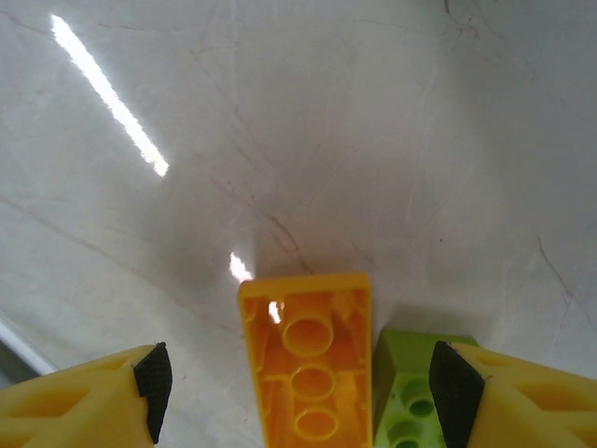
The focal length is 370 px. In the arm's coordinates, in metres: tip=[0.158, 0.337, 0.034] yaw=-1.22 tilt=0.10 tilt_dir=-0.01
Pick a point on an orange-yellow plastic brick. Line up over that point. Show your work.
Orange-yellow plastic brick: at (308, 324)
Spot straight below the gripper: (299, 354)
Error right in the image ≈ 0.002 m
Error up in the image ≈ 0.009 m
Image right, in the arm's axes = (cos(yaw), sin(yaw)) = (cos(-1.22), sin(-1.22)) = (0.344, -0.939)
Image up, in the arm's axes = (-sin(yaw), cos(yaw)) = (0.939, 0.344)
Move = error right * image right + error up * image up = 0.002 * (0.344, -0.939) + 0.009 * (0.939, 0.344) = (0.009, 0.001) m
Goal = tip + move = (0.158, 0.337) + (0.009, 0.001) = (0.167, 0.338) m
Distance to move = sqrt(0.009^2 + 0.001^2) = 0.009 m
Lined up before moving (within 0.02 m)? 0.009 < 0.02, so yes
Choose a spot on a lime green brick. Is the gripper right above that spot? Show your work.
Lime green brick: at (405, 415)
Spot straight below the gripper: (299, 354)
Error right in the image ≈ 0.031 m
Error up in the image ≈ -0.025 m
Image right, in the arm's axes = (cos(yaw), sin(yaw)) = (cos(-1.22), sin(-1.22)) = (0.344, -0.939)
Image up, in the arm's axes = (-sin(yaw), cos(yaw)) = (0.939, 0.344)
Move = error right * image right + error up * image up = 0.031 * (0.344, -0.939) + (-0.025) * (0.939, 0.344) = (-0.013, -0.038) m
Goal = tip + move = (0.158, 0.337) + (-0.013, -0.038) = (0.145, 0.299) m
Distance to move = sqrt((-0.013)^2 + (-0.038)^2) = 0.040 m
Lined up (within 0.02 m)? 0.040 >= 0.02, so no
